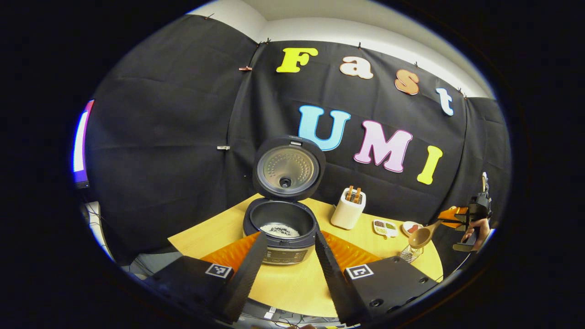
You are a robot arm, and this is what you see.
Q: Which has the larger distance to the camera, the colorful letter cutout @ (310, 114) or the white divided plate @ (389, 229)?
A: The colorful letter cutout is further away.
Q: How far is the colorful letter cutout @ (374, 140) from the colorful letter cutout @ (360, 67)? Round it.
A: Straight line: 24 in.
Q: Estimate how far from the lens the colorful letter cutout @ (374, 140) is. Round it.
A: Somewhere near 32 in.
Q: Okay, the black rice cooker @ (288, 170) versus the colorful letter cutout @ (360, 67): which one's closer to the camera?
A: The black rice cooker is closest.
